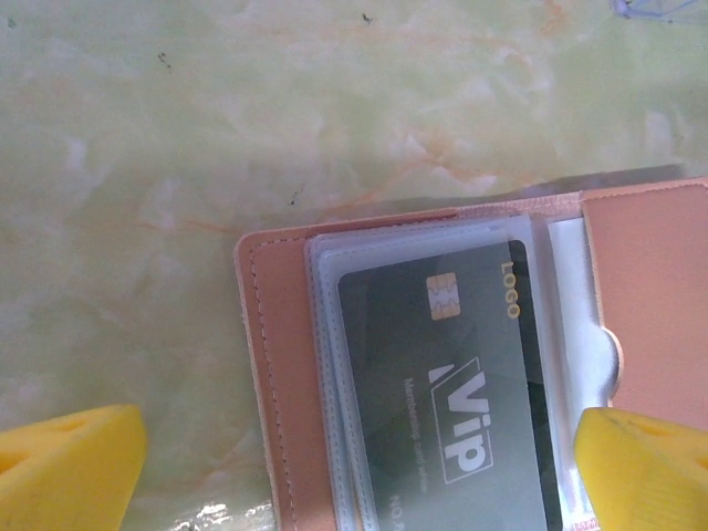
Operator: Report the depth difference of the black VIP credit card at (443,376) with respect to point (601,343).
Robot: -24 mm
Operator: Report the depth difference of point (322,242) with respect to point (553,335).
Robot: -21 mm
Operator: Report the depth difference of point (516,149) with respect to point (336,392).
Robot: 28 mm
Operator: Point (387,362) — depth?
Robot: 104 mm
